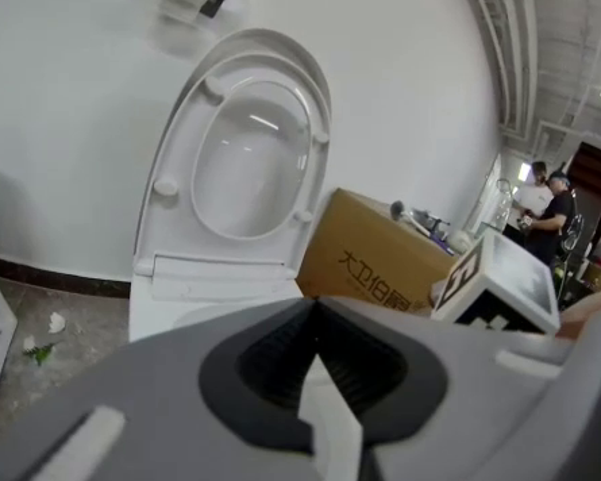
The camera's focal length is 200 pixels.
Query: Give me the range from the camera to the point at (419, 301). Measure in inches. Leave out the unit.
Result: 23.6
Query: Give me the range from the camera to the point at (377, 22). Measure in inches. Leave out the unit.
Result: 19.9
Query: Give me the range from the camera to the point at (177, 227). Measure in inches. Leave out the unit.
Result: 13.9
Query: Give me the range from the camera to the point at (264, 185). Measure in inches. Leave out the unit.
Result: 18.1
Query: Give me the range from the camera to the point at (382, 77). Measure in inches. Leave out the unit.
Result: 26.8
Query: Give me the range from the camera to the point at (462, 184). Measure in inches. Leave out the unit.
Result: 71.6
